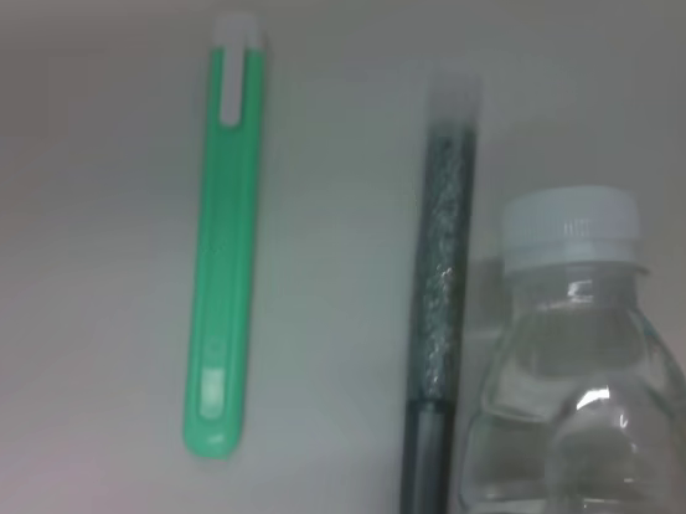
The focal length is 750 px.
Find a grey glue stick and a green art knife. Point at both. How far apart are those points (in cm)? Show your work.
Grey glue stick: pixel (438, 313), depth ≈ 21.4 cm
Green art knife: pixel (223, 251), depth ≈ 21.6 cm
Offset in the image plane ≈ 6.4 cm
Depth offset = 21.6 - 21.4 = 0.2 cm
Distance = sqrt(offset in the image plane^2 + depth offset^2) = sqrt(6.4^2 + 0.2^2) = 6.4 cm
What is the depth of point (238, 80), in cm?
22.7
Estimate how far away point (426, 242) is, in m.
0.221
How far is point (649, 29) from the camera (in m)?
0.241
